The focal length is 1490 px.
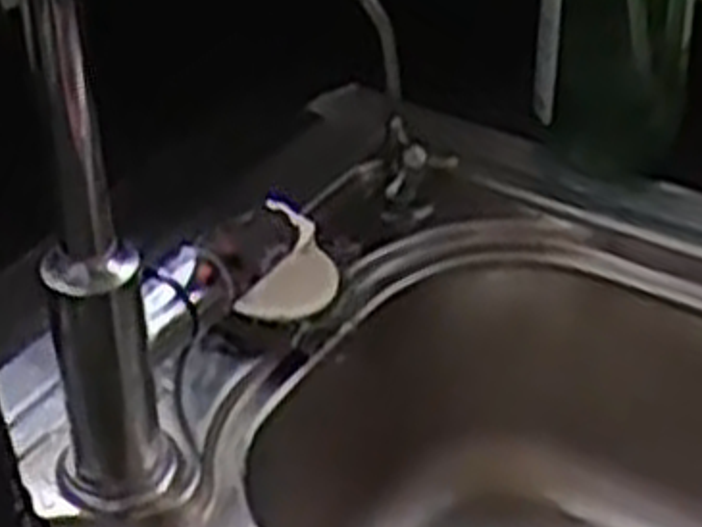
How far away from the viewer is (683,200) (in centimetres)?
86.7

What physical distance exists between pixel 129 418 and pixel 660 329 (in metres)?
0.320

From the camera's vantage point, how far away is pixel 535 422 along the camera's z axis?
0.881m

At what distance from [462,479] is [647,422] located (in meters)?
0.116

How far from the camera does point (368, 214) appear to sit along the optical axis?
2.876 ft

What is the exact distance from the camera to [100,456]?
0.667 meters

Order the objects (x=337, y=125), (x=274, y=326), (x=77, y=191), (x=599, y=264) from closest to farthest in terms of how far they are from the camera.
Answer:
(x=77, y=191)
(x=274, y=326)
(x=599, y=264)
(x=337, y=125)

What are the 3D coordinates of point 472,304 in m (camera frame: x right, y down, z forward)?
(0.069, 0.023, 0.857)

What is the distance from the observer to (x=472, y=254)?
83.9 centimetres

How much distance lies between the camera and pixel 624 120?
2.912 ft

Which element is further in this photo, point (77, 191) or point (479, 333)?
point (479, 333)

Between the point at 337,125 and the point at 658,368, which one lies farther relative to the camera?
the point at 337,125

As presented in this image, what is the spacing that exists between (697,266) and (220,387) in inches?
10.56

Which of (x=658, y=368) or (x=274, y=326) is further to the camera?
(x=658, y=368)

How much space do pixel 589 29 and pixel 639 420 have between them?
0.224 meters

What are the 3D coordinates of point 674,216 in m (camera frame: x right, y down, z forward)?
(0.185, -0.027, 0.859)

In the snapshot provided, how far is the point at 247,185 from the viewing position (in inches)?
37.12

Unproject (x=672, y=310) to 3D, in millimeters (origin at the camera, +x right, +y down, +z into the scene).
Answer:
(175, 25, 821)

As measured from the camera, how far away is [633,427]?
0.861 metres

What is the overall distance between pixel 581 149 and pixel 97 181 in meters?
0.384

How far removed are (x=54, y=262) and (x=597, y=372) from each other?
366 mm

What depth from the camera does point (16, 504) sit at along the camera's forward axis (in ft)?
1.350

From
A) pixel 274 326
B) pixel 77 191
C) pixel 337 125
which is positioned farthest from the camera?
pixel 337 125
